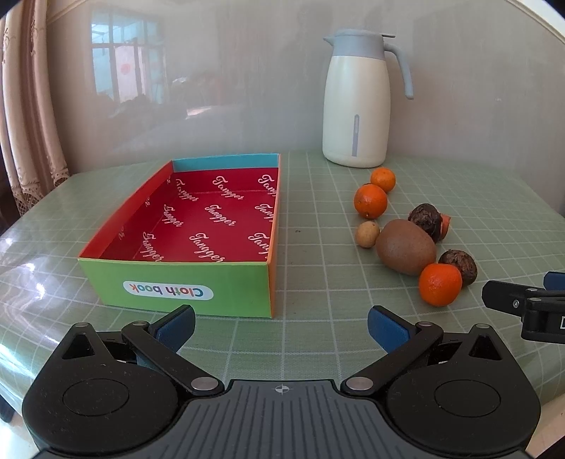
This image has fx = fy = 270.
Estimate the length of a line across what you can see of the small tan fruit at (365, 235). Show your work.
Real span: about 2.9 cm
Endpoints: (361, 246), (372, 221)
Span in the image = sqrt((372 - 361)^2 + (246 - 221)^2) = 27 px
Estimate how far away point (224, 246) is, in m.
0.280
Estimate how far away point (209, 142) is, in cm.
57.4
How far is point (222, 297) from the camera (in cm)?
18.8
